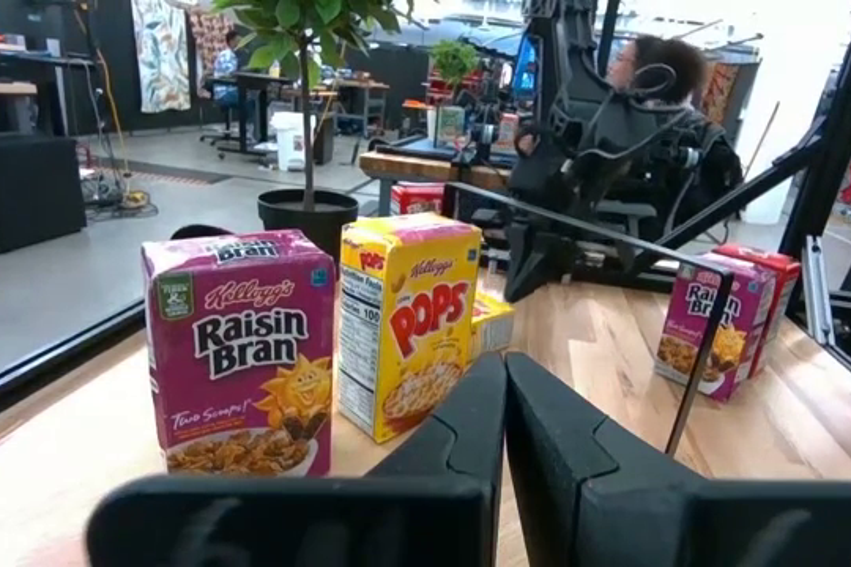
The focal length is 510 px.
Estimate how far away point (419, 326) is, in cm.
30.2
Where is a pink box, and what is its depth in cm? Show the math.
Location: (240, 289)
Opposite edges: (148, 353), (331, 353)
Apparent size = 331 - 148 = 183 px
Physical size ≈ 7.7 cm
Depth = focal length · physical size / apparent size = 510 · 7.7 / 183 = 21.5 cm
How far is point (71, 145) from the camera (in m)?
3.184
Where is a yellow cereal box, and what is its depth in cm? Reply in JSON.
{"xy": [407, 254], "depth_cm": 27.5}
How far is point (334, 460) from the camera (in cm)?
29.4
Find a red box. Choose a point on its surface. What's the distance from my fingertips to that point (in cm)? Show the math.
Where the fingertips would meet: at (509, 378), depth ≈ 11.0 cm
Red box: at (418, 197), depth ≈ 64.8 cm
Ahead = object depth - fingertip depth = 64.8 - 11.0 = 53.8 cm
Right of the fingertips ≈ -6.5 cm
Down from the fingertips ≈ -13.4 cm
Distance = √(ahead² + right² + down²) = √(53.8² + (-6.5)² + (-13.4)²) = 55.8 cm
